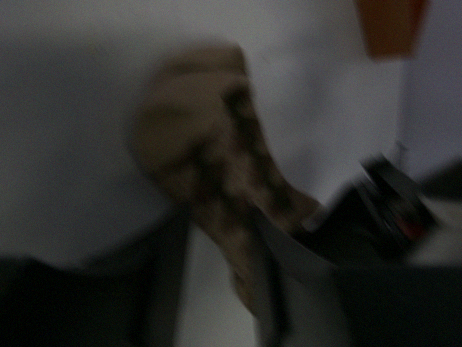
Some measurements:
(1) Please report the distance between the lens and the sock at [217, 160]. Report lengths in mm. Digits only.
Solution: 165
